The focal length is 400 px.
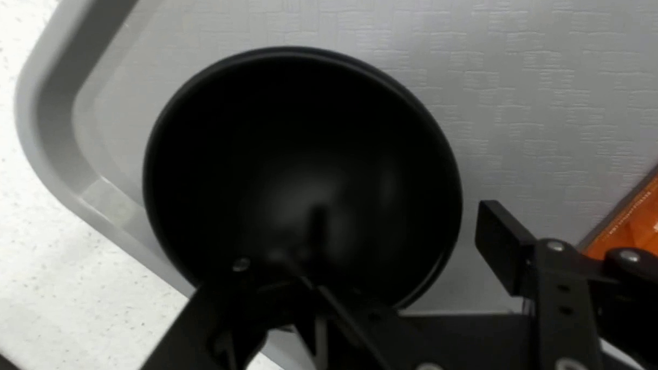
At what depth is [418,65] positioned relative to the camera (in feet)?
0.60

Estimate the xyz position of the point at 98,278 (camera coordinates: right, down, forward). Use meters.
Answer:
(-0.155, 0.063, 0.268)

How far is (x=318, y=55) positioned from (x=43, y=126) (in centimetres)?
16.0

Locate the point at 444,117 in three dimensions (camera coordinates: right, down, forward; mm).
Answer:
(56, -33, 191)

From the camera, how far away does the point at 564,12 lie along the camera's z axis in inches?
6.54

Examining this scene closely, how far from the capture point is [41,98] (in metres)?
0.20

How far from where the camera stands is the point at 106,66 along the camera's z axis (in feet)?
0.65

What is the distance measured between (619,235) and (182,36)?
0.764 ft

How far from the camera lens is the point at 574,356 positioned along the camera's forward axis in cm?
7.1

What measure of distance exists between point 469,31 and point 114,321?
29.4cm

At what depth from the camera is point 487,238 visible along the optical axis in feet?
0.51

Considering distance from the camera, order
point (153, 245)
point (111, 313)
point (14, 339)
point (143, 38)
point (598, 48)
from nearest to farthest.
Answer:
point (598, 48) < point (143, 38) < point (153, 245) < point (111, 313) < point (14, 339)

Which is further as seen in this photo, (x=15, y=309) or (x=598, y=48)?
(x=15, y=309)

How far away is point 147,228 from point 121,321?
96mm

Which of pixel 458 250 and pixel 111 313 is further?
pixel 111 313

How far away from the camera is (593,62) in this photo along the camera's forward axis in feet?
0.57

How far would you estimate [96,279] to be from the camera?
269 mm

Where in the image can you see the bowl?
(284, 126)
